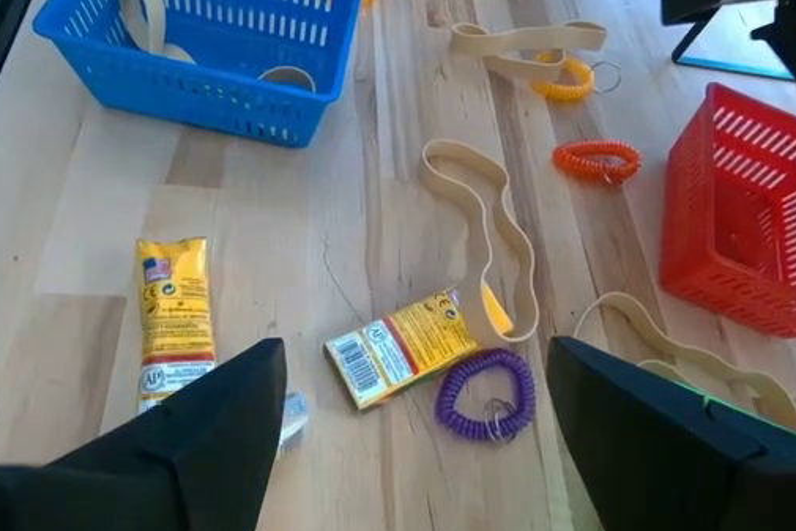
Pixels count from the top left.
Query: If the gripper needs to retreat from the yellow crayon pack, does it go left or right from the camera's viewpoint?
Result: right
Query: In the camera view, is neither 'the gripper is right of the yellow crayon pack' nor 'the yellow crayon pack is left of the gripper' false?
Result: yes
